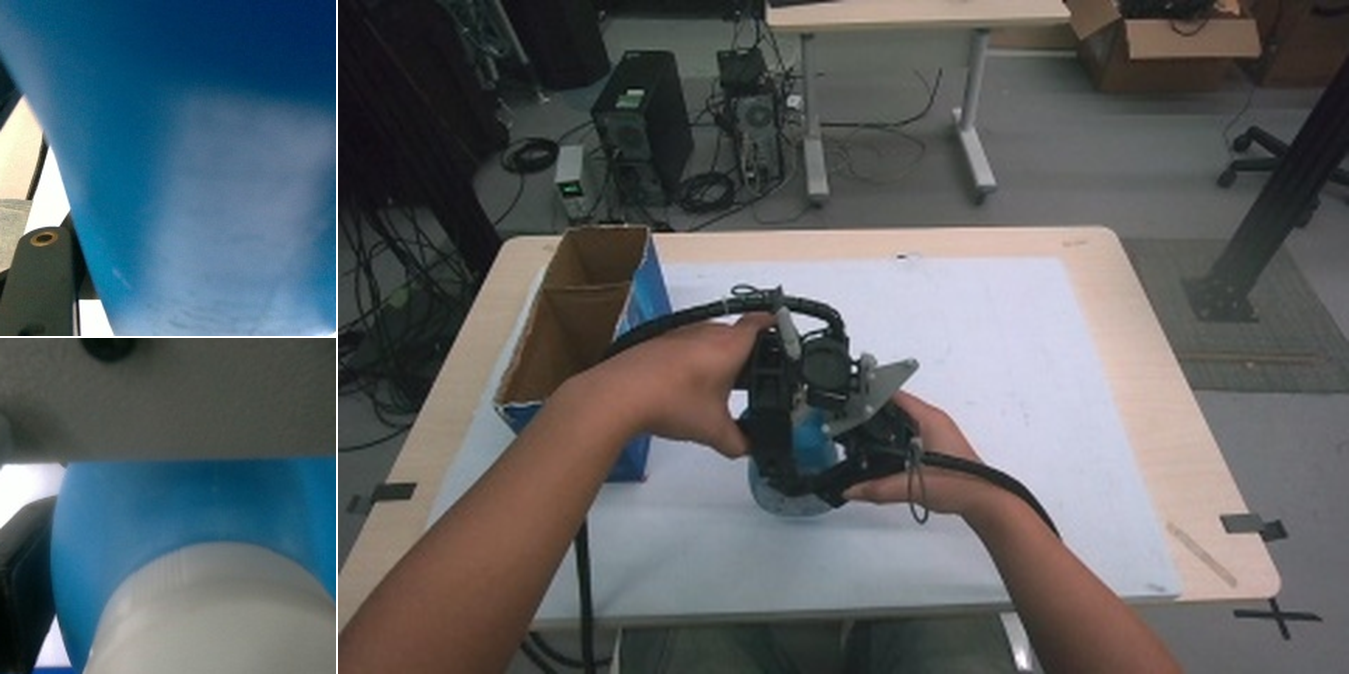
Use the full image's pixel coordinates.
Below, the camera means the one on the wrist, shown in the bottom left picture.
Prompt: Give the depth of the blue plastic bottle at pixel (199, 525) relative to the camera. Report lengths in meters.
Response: Roughly 0.064 m

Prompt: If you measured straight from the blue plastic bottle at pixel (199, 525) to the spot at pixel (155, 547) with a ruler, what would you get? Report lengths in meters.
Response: Roughly 0.009 m

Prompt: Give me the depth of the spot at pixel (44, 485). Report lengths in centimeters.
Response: Roughly 26.1 cm

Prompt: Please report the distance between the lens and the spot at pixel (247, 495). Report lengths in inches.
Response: Roughly 2.6 in

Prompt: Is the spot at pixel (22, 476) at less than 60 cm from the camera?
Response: Yep

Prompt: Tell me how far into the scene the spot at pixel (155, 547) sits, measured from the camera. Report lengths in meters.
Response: Roughly 0.065 m

